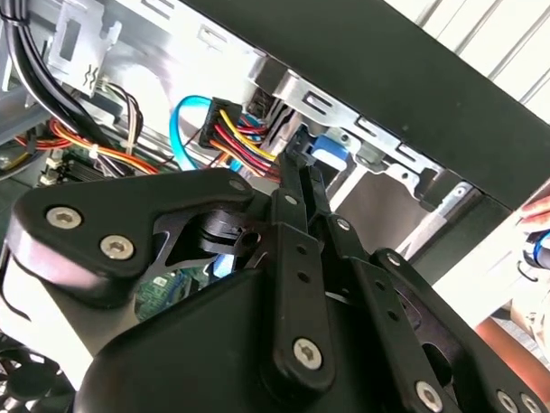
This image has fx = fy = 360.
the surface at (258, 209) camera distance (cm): 11.8
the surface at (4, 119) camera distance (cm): 22.3
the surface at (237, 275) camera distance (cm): 8.5
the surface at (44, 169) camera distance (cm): 33.7
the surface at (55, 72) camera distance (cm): 24.1
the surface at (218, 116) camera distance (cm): 16.4
